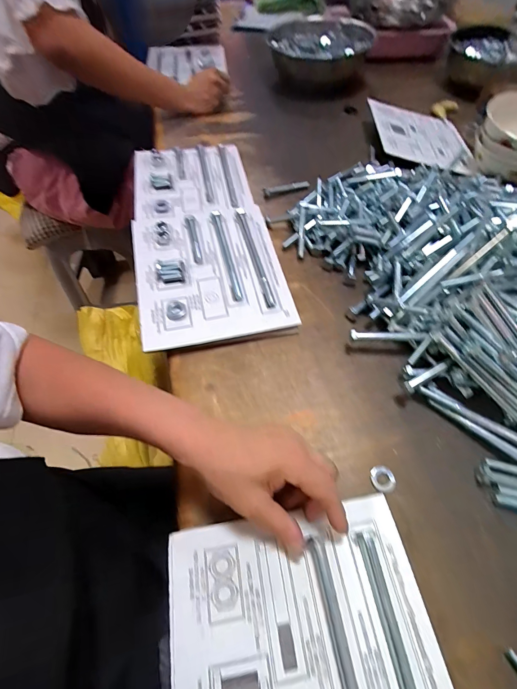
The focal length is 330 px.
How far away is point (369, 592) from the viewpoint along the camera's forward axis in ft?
0.858

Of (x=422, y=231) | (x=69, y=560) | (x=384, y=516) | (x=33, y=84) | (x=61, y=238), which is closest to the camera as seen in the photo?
(x=69, y=560)

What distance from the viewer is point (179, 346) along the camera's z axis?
0.393 m

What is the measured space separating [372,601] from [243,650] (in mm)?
104

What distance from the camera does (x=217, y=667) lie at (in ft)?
0.777

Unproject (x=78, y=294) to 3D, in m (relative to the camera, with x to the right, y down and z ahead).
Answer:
(-0.610, -0.169, 1.130)

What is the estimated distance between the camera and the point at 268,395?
1.248 feet

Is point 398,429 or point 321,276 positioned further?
point 321,276

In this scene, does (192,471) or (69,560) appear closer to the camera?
(69,560)

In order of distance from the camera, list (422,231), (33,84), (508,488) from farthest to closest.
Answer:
(33,84) → (422,231) → (508,488)

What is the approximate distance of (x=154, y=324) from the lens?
407 millimetres

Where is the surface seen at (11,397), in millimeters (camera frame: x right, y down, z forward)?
(-207, 45, 279)

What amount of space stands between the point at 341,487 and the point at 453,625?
0.428ft

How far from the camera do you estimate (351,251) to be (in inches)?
19.26

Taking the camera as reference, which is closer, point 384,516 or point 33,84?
point 384,516

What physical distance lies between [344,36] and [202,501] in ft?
3.877

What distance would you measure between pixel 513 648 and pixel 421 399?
210 mm

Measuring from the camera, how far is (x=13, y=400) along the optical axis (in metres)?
0.280

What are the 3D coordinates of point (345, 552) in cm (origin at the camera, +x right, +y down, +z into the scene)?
(7.2, 17.3, 27.6)

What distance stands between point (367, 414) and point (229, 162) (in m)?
0.514

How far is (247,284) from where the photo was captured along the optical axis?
439 millimetres

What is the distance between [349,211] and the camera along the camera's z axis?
0.511m

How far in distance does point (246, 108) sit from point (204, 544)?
916mm
